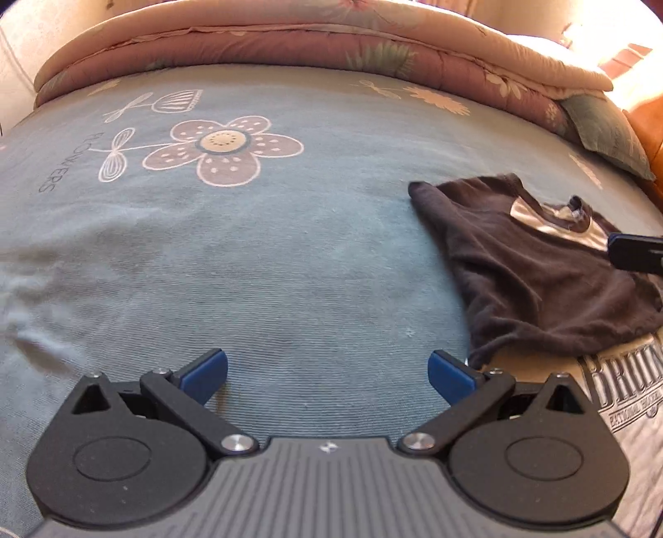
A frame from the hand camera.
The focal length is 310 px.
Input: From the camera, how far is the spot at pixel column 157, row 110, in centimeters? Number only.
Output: 36.4
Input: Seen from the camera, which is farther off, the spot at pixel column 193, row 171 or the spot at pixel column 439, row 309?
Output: spot at pixel column 193, row 171
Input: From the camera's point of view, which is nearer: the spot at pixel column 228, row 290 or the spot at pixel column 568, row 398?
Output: spot at pixel column 568, row 398
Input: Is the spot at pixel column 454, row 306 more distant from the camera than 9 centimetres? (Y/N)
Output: Y.
